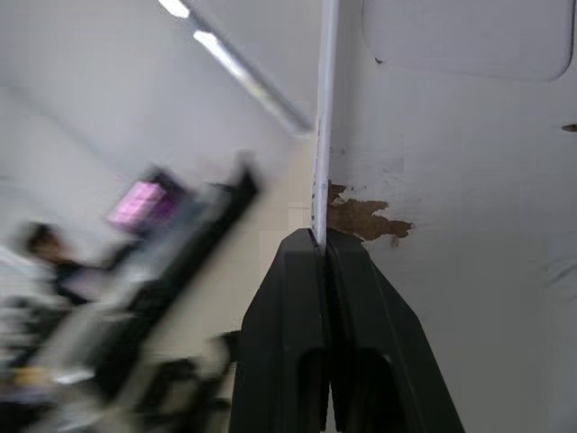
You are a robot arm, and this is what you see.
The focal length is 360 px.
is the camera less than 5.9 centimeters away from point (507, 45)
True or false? False.
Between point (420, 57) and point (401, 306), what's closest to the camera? Point (401, 306).
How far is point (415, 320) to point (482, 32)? 10.4 centimeters.
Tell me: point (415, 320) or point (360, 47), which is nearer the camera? Point (415, 320).
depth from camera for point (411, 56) 11.2 centimeters.
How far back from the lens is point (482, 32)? 11.6 centimeters.
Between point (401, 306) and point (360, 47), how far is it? 8.1 centimeters.
